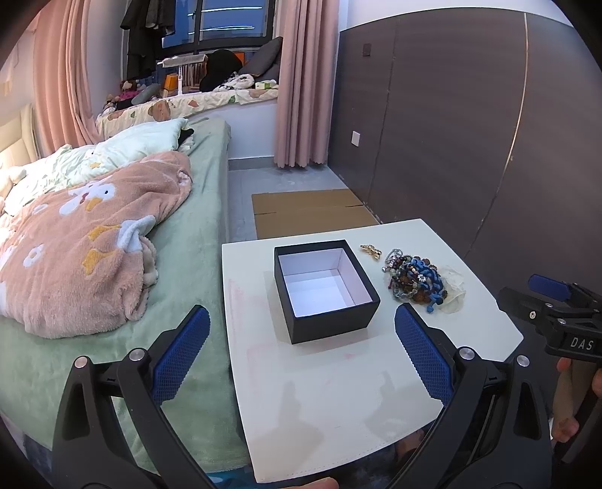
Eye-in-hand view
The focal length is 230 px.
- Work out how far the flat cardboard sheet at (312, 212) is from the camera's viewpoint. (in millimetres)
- Roughly 1342 mm.
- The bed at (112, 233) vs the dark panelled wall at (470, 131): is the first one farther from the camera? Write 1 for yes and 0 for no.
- 0
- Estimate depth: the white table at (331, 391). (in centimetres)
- Its depth is about 21.7 cm.
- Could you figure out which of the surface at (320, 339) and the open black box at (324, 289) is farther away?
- The open black box at (324, 289) is the farther one.
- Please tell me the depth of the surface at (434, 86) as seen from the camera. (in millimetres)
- It's roughly 685 mm from the lens.
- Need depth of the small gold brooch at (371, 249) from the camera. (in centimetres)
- Approximately 40.6 cm.
